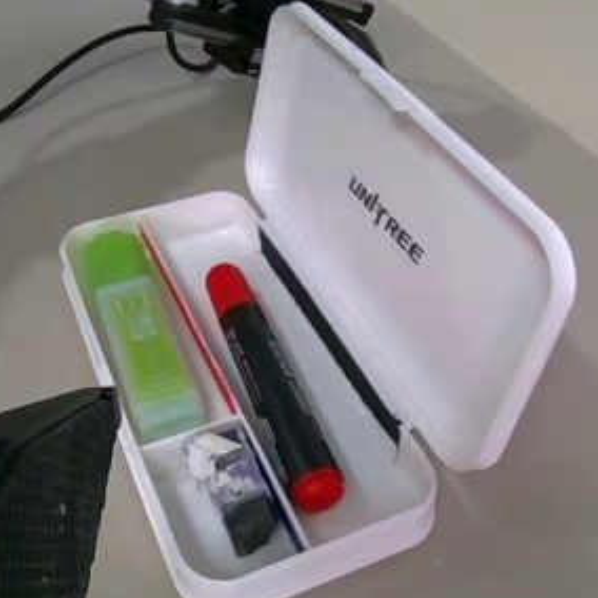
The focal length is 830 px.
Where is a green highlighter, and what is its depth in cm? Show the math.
Pixel: (161, 394)
Edge pixels: (109, 345), (166, 324)
Apparent size = √((166 - 109)² + (345 - 324)²) = 61 px
Real size ≈ 2.2 cm
Depth = focal length · real size / apparent size = 830 · 2.2 / 61 = 29.9 cm
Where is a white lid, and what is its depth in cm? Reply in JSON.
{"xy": [441, 276], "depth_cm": 26.2}
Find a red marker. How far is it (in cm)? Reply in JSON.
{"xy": [314, 479], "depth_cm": 25.9}
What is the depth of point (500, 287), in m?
0.23
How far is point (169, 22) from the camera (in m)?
0.38
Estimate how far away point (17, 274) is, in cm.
35.7
